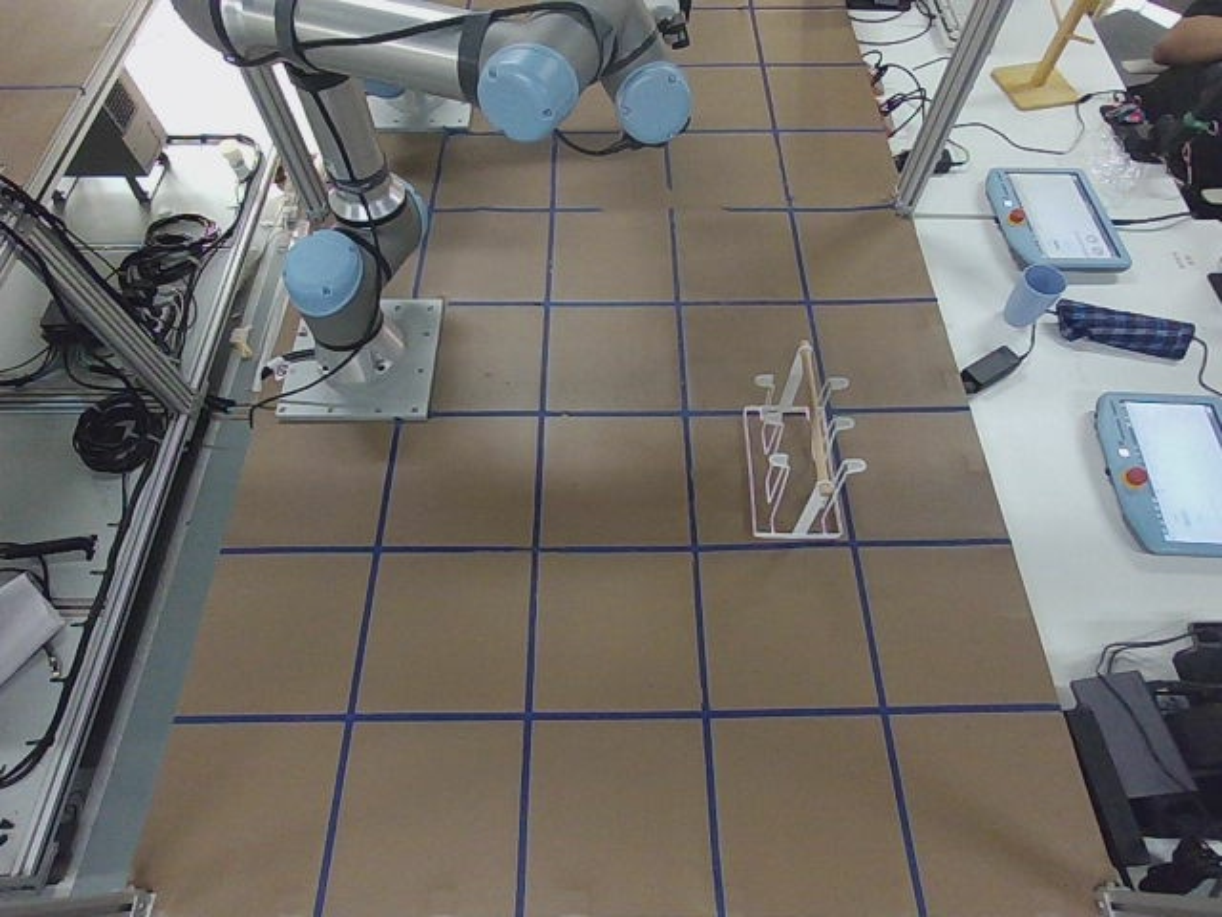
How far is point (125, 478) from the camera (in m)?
1.853
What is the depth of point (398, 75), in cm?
64.9
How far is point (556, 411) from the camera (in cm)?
118.2
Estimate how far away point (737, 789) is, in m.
0.898
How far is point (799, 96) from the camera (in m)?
1.590
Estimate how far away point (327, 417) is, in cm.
117.6
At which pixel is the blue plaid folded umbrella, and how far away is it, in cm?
(1075, 319), 133.1 cm
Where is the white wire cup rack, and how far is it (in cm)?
(797, 476), 111.3 cm
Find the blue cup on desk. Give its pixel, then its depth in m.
(1039, 285), 1.302 m
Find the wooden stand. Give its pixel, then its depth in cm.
(1028, 85), 171.3 cm
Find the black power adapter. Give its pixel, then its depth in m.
(995, 363), 1.291 m
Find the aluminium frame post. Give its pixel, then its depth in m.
(982, 37), 1.103 m
